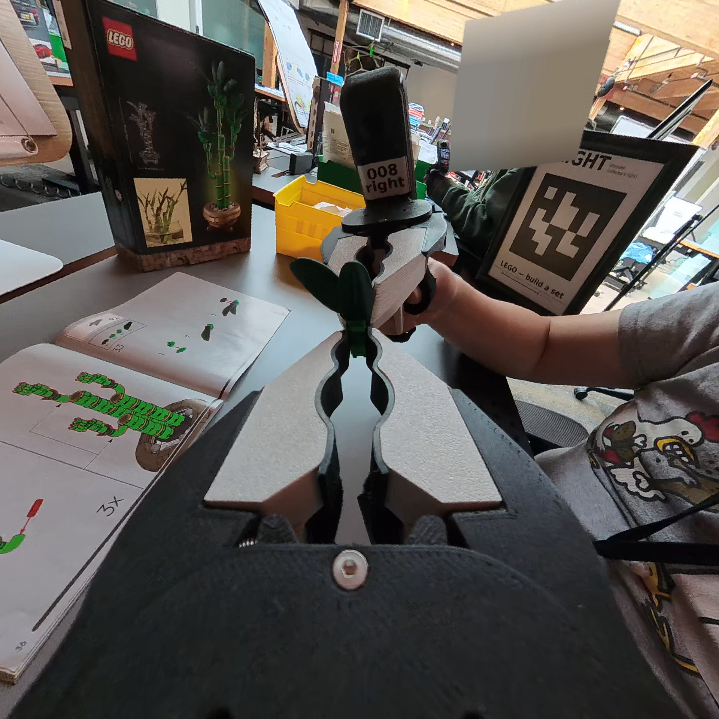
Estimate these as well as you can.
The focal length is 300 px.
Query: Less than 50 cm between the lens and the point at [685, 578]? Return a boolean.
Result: true
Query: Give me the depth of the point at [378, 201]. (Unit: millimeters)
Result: around 261 mm
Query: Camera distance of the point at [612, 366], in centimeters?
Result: around 36.5 cm
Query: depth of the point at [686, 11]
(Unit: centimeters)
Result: around 387.8 cm
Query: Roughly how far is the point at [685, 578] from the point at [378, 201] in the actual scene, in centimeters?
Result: around 39.3 cm
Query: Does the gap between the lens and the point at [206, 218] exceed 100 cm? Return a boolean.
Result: false
